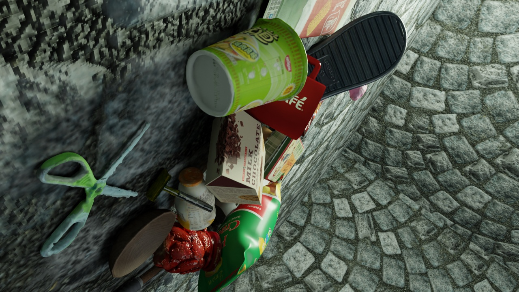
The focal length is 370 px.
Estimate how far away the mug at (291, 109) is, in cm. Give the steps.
Edge pixels: (256, 119), (319, 61)
Physical size ≈ 12.2 cm
Apparent size = √((319 - 256)² + (119 - 61)²) = 86 px
Depth = focal length · physical size / apparent size = 370 · 12.2 / 86 = 52.5 cm
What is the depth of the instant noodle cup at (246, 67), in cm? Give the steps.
Edge pixels: (192, 99), (302, 43)
Physical size ≈ 13.5 cm
Apparent size = √((302 - 192)² + (99 - 43)²) = 123 px
Depth = focal length · physical size / apparent size = 370 · 13.5 / 123 = 40.6 cm
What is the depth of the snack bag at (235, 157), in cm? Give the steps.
Edge pixels: (241, 111), (234, 203)
Physical size ≈ 13.5 cm
Apparent size = √((241 - 234)² + (203 - 111)²) = 92 px
Depth = focal length · physical size / apparent size = 370 · 13.5 / 92 = 54.3 cm
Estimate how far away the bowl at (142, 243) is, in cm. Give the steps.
Edge pixels: (111, 272), (172, 211)
Physical size ≈ 12.4 cm
Apparent size = √((172 - 111)² + (272 - 211)²) = 86 px
Depth = focal length · physical size / apparent size = 370 · 12.4 / 86 = 53.3 cm
